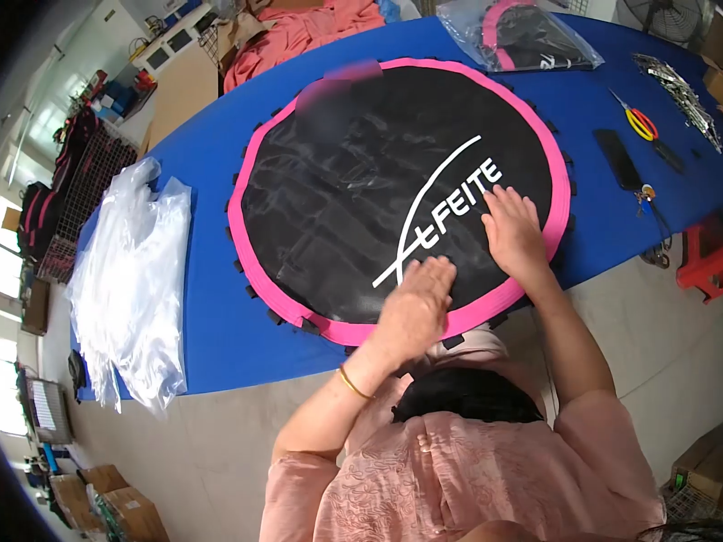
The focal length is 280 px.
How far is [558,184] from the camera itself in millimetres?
406

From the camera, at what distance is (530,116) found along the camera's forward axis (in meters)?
0.459

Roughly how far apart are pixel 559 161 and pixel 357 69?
0.576 meters

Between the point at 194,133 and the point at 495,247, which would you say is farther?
the point at 194,133

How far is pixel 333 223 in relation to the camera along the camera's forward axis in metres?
0.511

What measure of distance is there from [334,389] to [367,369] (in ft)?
0.175

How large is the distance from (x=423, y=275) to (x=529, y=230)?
183mm

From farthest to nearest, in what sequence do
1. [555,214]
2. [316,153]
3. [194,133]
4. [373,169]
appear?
1. [194,133]
2. [316,153]
3. [373,169]
4. [555,214]

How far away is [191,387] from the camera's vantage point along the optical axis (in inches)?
20.63

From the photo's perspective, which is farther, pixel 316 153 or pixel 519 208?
pixel 316 153

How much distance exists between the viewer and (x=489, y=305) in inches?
14.83

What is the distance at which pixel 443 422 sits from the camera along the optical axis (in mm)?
297

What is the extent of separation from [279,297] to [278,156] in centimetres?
34.8

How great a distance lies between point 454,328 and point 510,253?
0.140 meters

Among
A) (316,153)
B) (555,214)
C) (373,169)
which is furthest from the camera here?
(316,153)

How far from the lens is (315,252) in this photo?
501 mm

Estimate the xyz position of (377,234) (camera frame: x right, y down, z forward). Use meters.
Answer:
(0.028, -0.063, 0.482)

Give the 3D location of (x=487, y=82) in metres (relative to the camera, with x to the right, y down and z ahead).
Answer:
(0.290, -0.459, 0.509)

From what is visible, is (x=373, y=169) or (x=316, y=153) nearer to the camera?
(x=373, y=169)

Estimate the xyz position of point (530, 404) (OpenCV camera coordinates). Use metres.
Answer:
(0.267, 0.220, 0.353)

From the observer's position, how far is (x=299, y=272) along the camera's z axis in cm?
49.6

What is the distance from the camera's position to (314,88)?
0.654 metres

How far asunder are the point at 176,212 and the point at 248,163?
0.794 ft
